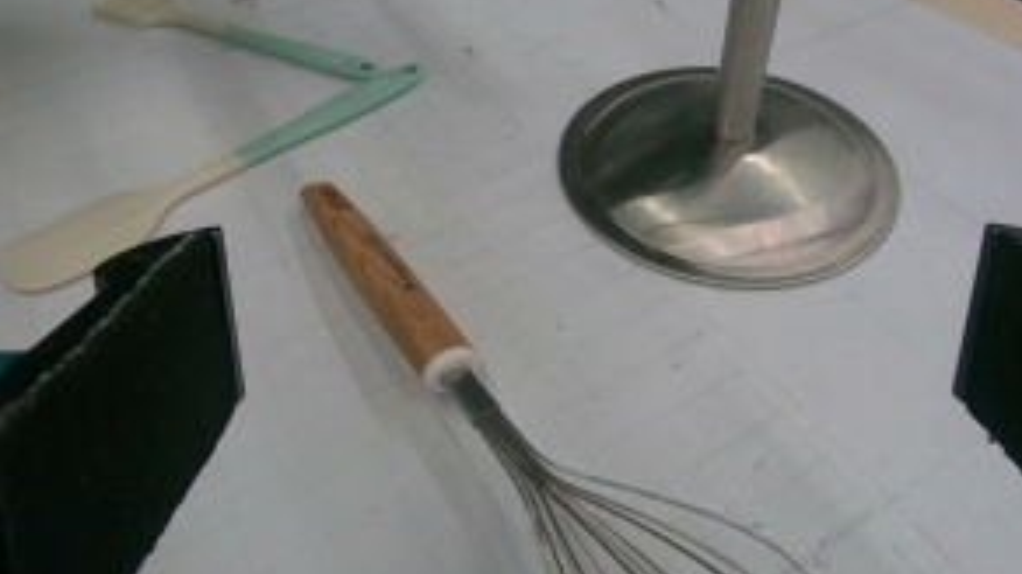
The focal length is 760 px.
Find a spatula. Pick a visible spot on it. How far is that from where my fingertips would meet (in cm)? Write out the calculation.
Where the fingertips would meet: at (575, 267), depth ≈ 11.2 cm
Spatula: at (47, 257), depth ≈ 31.3 cm
Ahead = object depth − fingertip depth = 31.3 − 11.2 = 20.1 cm
Right of the fingertips ≈ -20.2 cm
Down from the fingertips ≈ 0.8 cm
Distance = √(ahead² + right² + down²) = √(20.1² + (-20.2)² + 0.8²) = 28.5 cm
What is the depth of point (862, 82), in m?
0.381
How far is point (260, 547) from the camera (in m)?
0.225
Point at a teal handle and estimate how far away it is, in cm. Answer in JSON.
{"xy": [299, 54], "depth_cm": 41.0}
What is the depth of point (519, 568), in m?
0.217
